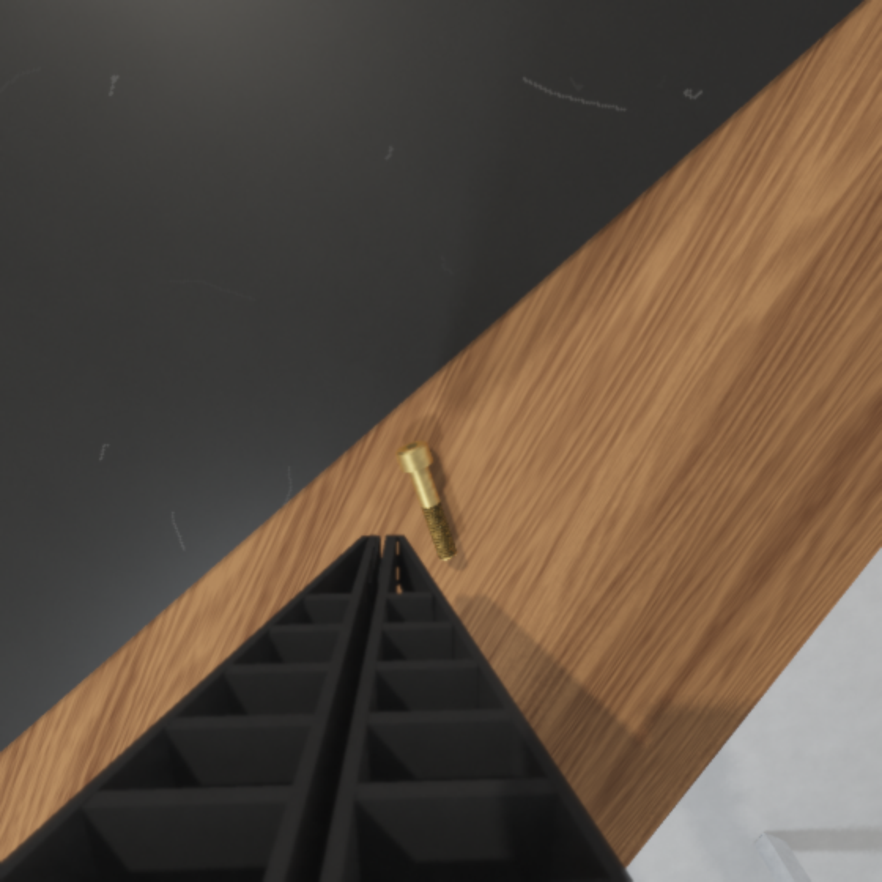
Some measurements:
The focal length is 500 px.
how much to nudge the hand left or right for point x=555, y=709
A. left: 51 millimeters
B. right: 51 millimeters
B.

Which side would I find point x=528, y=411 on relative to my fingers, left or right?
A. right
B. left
A.

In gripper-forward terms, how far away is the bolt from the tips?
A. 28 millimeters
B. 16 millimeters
A.

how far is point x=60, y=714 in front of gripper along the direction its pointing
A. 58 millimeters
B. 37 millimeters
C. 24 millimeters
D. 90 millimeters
B.

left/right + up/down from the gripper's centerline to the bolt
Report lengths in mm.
Right: 10 millimeters, up: 4 millimeters.

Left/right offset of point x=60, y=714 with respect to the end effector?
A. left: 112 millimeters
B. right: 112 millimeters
A.

